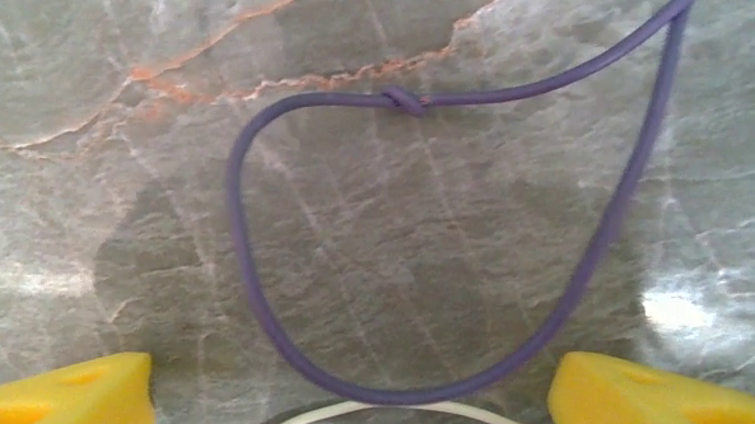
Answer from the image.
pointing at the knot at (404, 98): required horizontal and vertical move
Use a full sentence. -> The sideways and vertical offset from the gripper's axis to the knot at (404, 98) is 0.006 m to the right and 0.051 m up.
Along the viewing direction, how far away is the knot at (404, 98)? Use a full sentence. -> The camera is separated from the knot at (404, 98) by 0.078 m.
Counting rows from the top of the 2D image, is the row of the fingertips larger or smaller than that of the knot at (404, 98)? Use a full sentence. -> The row number is larger for the fingertips.
